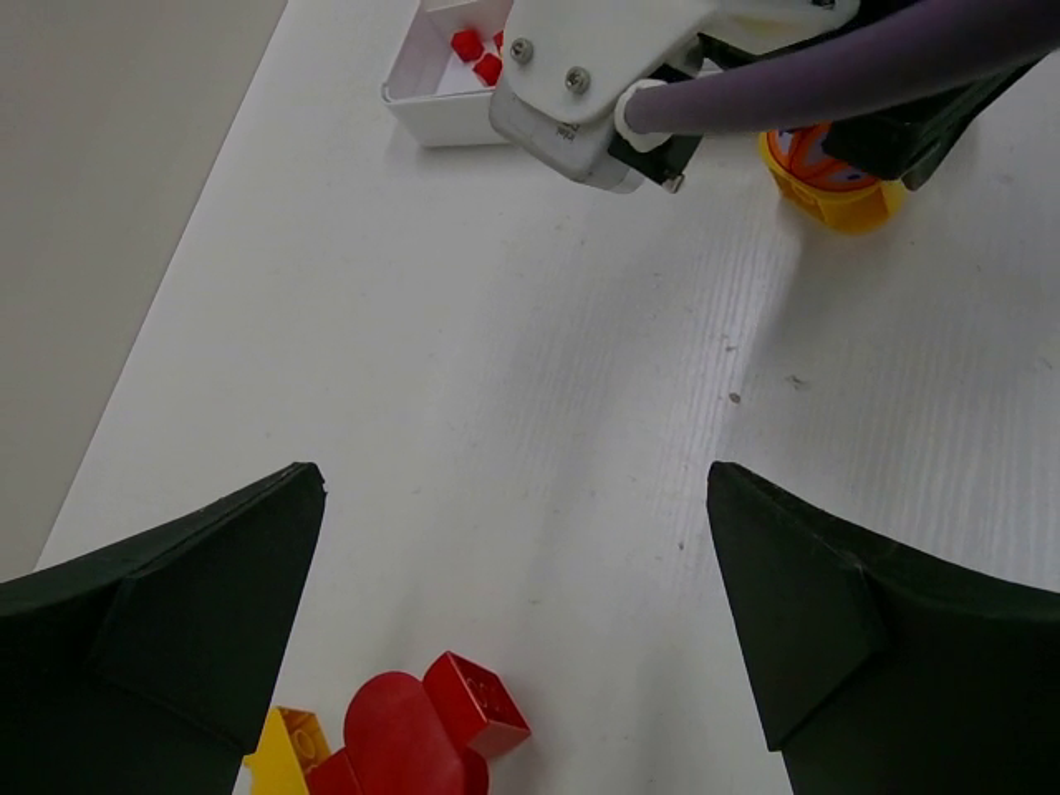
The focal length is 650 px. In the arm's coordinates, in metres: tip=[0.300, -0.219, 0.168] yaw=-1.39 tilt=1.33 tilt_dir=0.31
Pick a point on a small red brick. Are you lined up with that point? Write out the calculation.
Small red brick: pixel (466, 42)
Spot straight below the gripper: (690, 573)
Error right in the image ≈ -0.106 m
Error up in the image ≈ 0.354 m
Image right, in the arm's axes = (cos(yaw), sin(yaw)) = (cos(-1.39), sin(-1.39)) = (0.180, -0.984)
Image up, in the arm's axes = (-sin(yaw), cos(yaw)) = (0.984, 0.180)
Move = error right × image right + error up × image up = -0.106 × (0.180, -0.984) + 0.354 × (0.984, 0.180) = (0.329, 0.168) m
Target = tip + move = (0.300, -0.219) + (0.329, 0.168) = (0.629, -0.051) m
Length of the move = √(0.329² + 0.168²) = 0.369 m
Lined up (within 0.02 m)? 0.369 ≥ 0.02, so no
